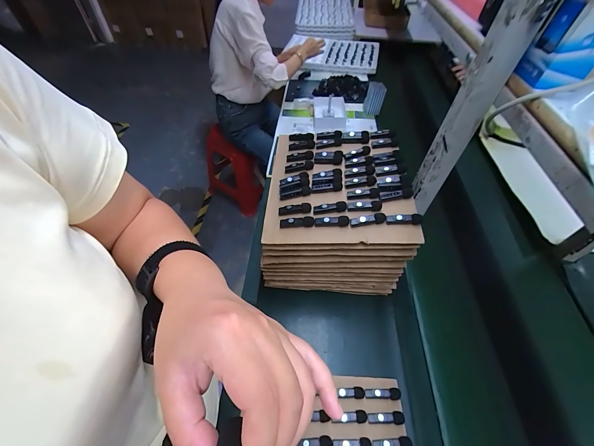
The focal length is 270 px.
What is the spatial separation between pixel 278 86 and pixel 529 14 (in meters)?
0.896

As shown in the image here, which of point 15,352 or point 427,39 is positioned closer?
point 15,352

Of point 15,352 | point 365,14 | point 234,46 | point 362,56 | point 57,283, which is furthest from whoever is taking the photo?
point 365,14

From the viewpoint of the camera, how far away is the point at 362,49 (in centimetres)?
140.6

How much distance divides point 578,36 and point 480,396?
0.696 metres

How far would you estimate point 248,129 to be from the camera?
1.358 meters

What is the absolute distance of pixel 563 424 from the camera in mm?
547

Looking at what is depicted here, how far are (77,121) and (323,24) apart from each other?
176.0 centimetres

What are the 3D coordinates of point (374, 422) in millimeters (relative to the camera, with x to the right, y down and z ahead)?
(137, 355, 482)

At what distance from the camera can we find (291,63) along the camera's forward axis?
1.179 m

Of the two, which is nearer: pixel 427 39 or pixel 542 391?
pixel 542 391

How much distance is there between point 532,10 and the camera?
1.007 ft

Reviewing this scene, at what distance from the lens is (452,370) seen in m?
0.651

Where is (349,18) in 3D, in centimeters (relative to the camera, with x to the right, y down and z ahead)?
(30.9, -121.0, 160.0)

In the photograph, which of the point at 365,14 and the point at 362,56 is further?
the point at 365,14

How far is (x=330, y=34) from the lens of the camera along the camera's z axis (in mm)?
1589

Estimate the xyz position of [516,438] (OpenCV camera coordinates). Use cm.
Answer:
(47.0, 46.1, 57.8)

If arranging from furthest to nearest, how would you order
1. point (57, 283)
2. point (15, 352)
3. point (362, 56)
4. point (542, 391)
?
point (362, 56) > point (542, 391) > point (57, 283) > point (15, 352)

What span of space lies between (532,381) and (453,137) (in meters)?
0.563

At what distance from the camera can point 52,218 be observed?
176mm

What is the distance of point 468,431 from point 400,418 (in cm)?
27.5

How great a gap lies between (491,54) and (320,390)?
1.449 ft

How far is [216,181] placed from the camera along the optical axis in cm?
173.4
